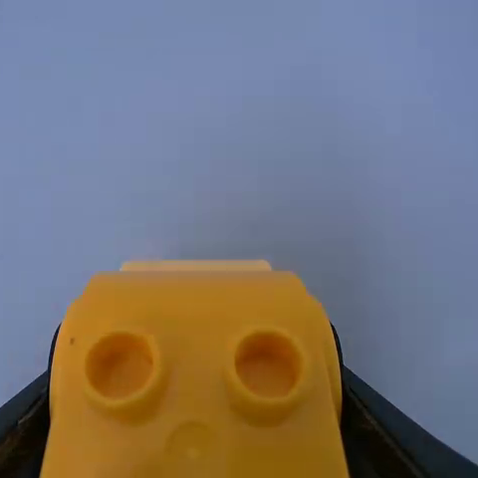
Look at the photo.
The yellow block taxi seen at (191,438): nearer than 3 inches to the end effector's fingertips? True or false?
True.
